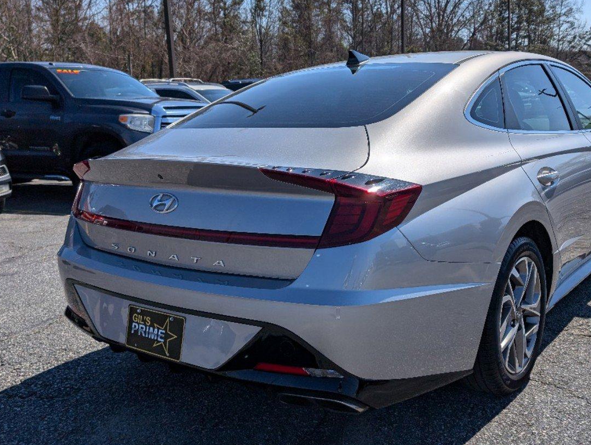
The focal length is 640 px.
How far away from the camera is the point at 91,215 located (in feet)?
9.06

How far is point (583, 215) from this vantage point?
345 cm

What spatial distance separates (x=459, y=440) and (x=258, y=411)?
0.89 m

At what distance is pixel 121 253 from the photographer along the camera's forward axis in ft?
8.56

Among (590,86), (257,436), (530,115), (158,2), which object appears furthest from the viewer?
(158,2)

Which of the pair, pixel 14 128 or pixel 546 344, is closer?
pixel 546 344

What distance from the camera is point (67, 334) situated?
3883 mm

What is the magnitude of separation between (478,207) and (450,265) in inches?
12.4

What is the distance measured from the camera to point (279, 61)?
51.3 metres

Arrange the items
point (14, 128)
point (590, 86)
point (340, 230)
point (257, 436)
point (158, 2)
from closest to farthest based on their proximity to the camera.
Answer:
point (340, 230) < point (257, 436) < point (590, 86) < point (14, 128) < point (158, 2)

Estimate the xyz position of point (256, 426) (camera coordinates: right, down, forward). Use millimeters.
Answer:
(-164, 868, 2734)

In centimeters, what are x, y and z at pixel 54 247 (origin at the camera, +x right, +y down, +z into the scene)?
(-223, 24, 613)

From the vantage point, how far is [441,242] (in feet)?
7.39

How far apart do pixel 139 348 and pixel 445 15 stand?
59.2 metres

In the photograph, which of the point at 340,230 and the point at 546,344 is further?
the point at 546,344

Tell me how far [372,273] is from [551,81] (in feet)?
7.50

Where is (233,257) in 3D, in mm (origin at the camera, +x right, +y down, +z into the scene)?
(-212, 122, 2233)

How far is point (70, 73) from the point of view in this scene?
9.18 metres

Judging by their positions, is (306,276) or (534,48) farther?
(534,48)

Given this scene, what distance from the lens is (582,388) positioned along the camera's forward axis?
2.88 metres

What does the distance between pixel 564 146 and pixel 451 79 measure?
88cm

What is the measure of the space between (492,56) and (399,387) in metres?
1.91

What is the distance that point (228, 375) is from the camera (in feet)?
7.37
